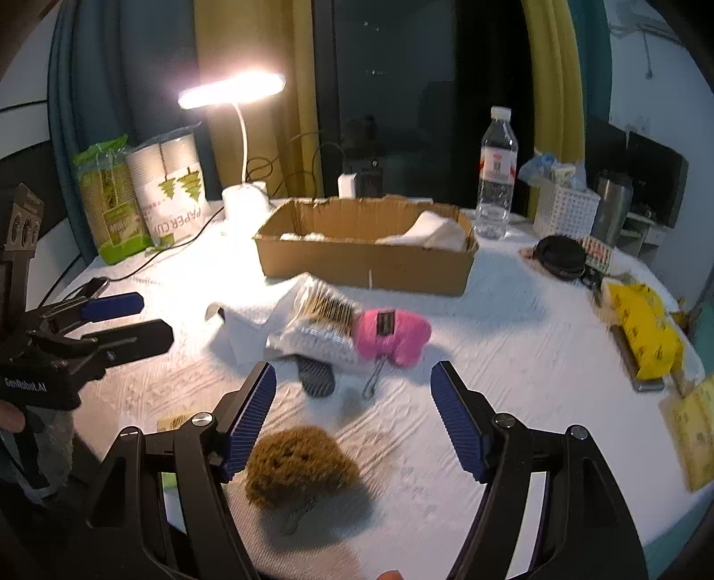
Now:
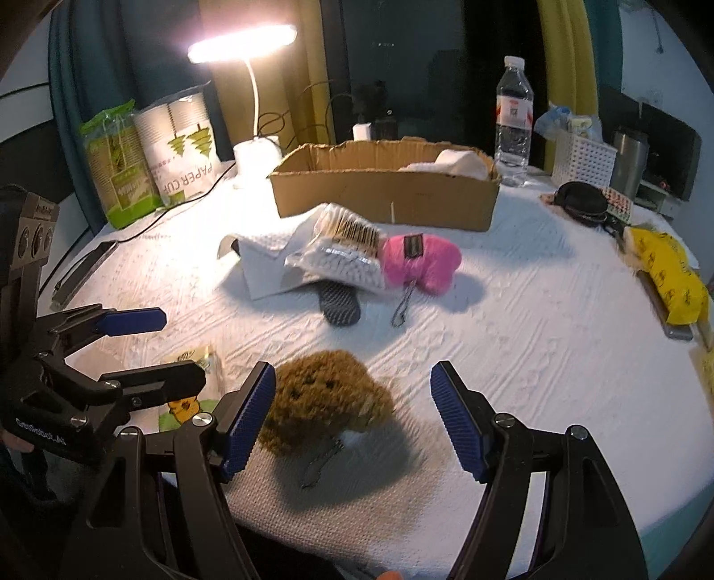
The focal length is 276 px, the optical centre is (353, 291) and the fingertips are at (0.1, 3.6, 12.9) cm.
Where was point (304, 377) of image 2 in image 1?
[283, 450]
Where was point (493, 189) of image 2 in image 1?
[469, 258]
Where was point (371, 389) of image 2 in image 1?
[339, 462]
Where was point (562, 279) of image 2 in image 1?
[531, 345]
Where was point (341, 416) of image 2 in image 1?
[314, 483]
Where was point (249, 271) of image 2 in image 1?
[234, 340]
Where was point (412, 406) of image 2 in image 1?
[376, 471]
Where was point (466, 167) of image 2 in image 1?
[443, 234]
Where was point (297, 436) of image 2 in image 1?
[278, 497]
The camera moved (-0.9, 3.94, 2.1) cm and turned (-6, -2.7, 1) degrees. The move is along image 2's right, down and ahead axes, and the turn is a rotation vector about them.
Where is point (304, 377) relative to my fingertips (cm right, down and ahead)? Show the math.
In image 1: (283, 450)
Lens distortion: too large to triangulate
Depth by eye ≈ 14.3 cm
Right of the camera ≈ -2.6 cm
Down from the camera ≈ 4.6 cm
From the fingertips = (right, down, depth) - fingertips = (-2.6, 4.6, 14.3) - (0.1, 3.6, 12.9) = (-2.7, 1.0, 1.4) cm
Between the fingers? maybe
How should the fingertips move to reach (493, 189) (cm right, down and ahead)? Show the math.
In image 1: (469, 258)
Lens distortion: too large to triangulate
Depth by eye ≈ 24.0 cm
Right of the camera ≈ 14.3 cm
Down from the camera ≈ -10.4 cm
From the fingertips = (right, down, depth) - fingertips = (14.3, -10.4, 24.0) - (0.1, 3.6, 12.9) = (14.2, -14.0, 11.1) cm
Between the fingers? no
